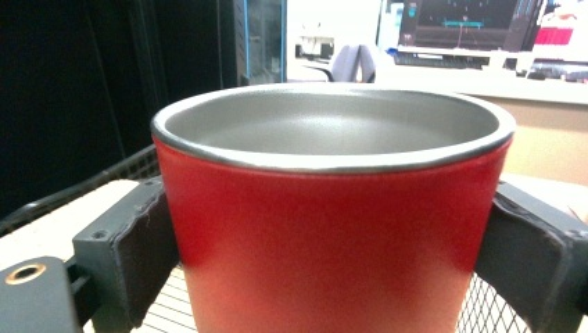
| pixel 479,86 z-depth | 123.4 centimeters |
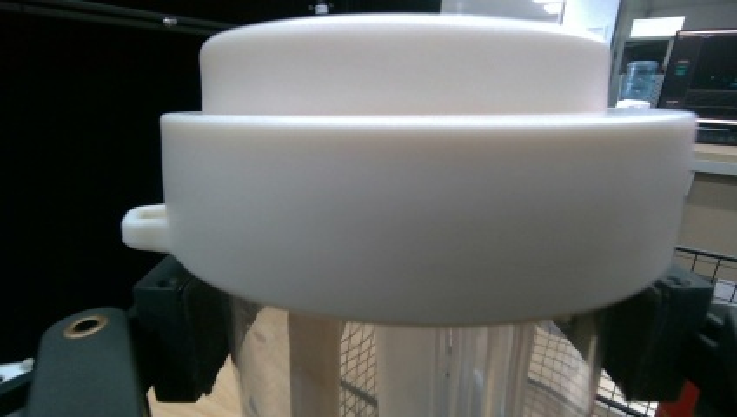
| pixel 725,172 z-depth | 115.3 centimeters |
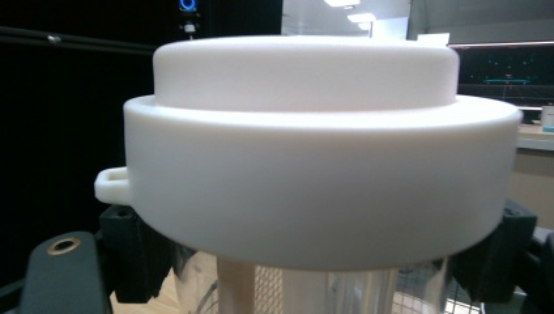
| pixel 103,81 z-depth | 94.9 centimeters |
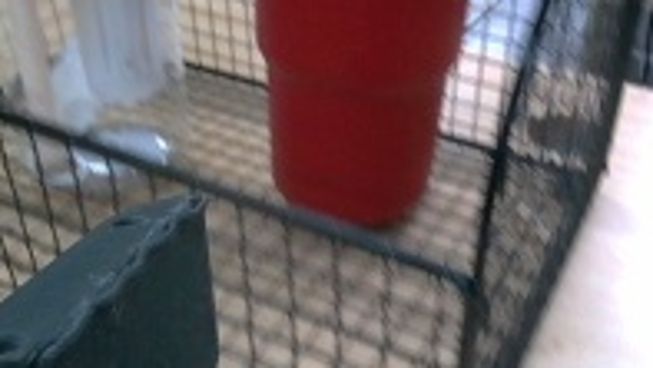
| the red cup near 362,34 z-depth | 25.3 centimeters |
